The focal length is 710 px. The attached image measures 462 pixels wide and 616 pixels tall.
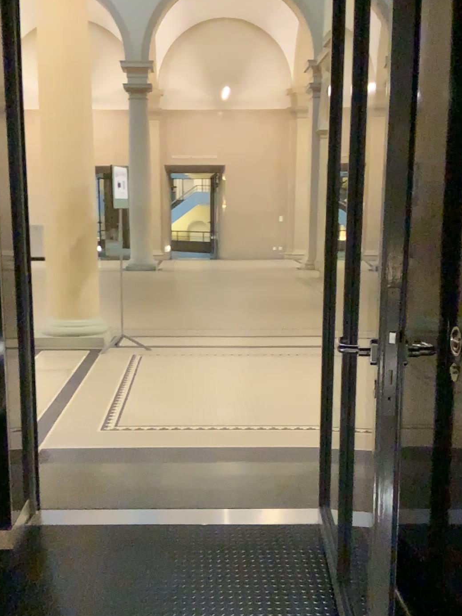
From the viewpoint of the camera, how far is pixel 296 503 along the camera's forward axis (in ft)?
11.1

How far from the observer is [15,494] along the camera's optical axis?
2.93 m

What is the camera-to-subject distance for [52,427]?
4.41 meters

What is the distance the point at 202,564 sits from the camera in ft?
9.30

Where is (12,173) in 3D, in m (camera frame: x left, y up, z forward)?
(0.94, 0.58, 3.05)

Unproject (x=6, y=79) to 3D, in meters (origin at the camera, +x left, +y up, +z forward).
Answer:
(0.94, 0.95, 2.96)

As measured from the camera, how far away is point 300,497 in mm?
3465

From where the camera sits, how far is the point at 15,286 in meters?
3.12

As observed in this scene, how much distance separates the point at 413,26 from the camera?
211 centimetres

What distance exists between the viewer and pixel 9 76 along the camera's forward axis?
297cm

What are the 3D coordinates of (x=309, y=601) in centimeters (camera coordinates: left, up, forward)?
(-29, -107, 259)

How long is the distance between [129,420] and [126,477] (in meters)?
0.88

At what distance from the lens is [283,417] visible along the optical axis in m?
4.60

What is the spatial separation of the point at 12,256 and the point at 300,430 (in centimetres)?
214
